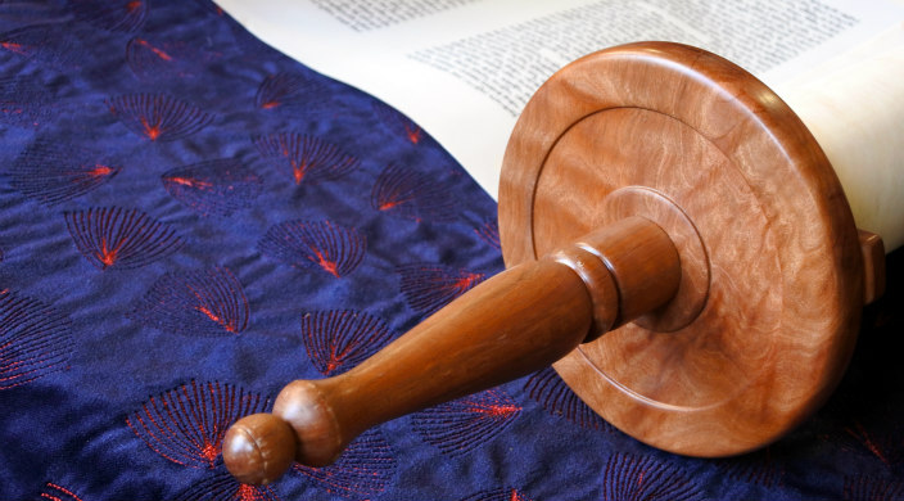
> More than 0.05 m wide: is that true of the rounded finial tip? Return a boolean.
false
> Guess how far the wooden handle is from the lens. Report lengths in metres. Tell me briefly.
The depth is 0.53 m.
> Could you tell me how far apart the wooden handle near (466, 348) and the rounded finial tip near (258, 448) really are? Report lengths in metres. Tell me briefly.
Close to 0.09 m.
